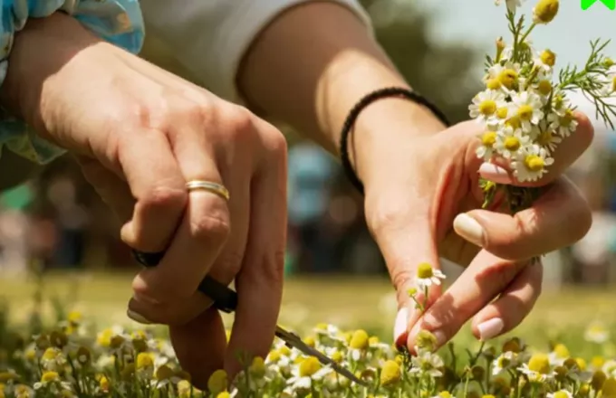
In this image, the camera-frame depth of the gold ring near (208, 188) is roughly 0.58 m.
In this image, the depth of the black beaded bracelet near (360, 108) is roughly 0.81 m.
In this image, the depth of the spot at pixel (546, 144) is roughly 0.63 m.
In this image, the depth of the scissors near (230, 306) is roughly 0.63 m.
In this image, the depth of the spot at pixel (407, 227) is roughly 0.71 m.
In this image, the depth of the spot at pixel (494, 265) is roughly 0.68 m.
